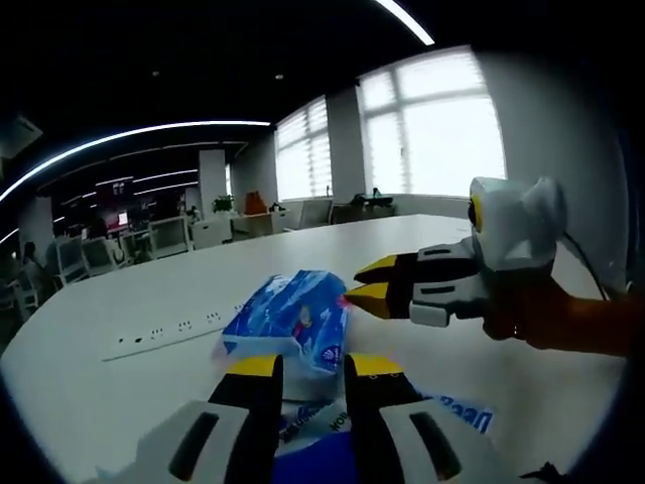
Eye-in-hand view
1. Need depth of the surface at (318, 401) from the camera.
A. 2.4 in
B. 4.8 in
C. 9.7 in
B
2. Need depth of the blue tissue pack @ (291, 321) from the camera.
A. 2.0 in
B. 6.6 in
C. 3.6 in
B
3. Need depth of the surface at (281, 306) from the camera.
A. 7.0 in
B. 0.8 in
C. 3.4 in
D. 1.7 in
A
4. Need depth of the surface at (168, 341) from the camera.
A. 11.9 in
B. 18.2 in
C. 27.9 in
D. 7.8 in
D
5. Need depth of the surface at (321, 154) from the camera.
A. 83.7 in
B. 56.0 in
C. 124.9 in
C
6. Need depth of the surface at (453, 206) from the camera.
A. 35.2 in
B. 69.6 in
B
